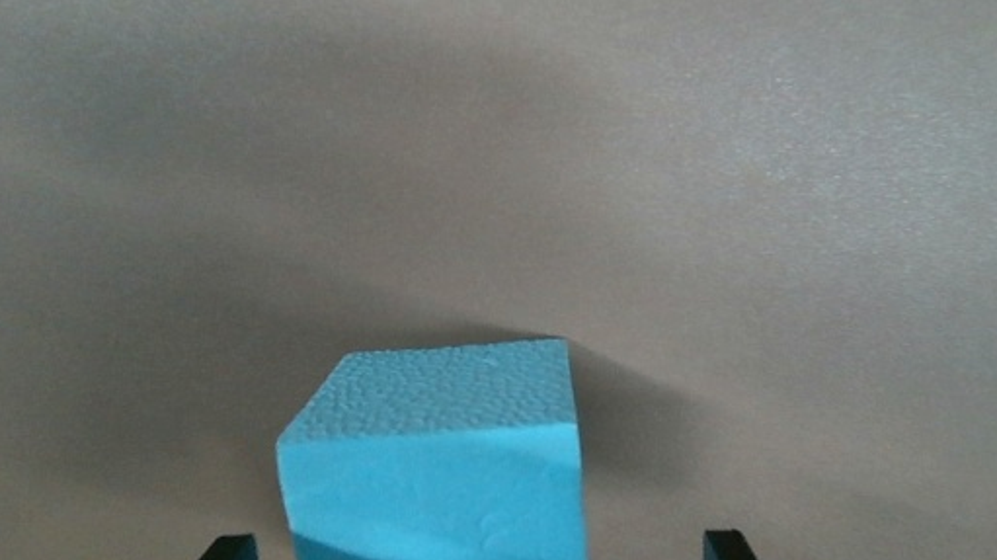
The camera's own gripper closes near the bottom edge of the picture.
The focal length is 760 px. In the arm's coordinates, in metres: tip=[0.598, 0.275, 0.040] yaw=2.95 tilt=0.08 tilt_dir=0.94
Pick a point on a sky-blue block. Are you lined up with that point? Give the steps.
Sky-blue block: at (441, 559)
Going straight down, the gripper lands at: (483, 543)
Offset right in the image ≈ -0.006 m
Offset up in the image ≈ 0.009 m, ignoring height (the point only appears below the landing spot because of the viewpoint)
Image right, in the arm's axes = (cos(yaw), sin(yaw)) = (cos(2.95), sin(2.95)) = (-0.982, 0.190)
Image up, in the arm's axes = (-sin(yaw), cos(yaw)) = (-0.190, -0.982)
Move = offset right × image right + offset up × image up = -0.006 × (-0.982, 0.190) + 0.009 × (-0.190, -0.982) = (0.004, -0.010) m
New position = tip + move = (0.598, 0.275) + (0.004, -0.010) = (0.602, 0.265) m
Length of the move = √(0.004² + (-0.010)²) = 0.011 m
Lined up (within 0.02 m)? 0.011 < 0.02, so yes
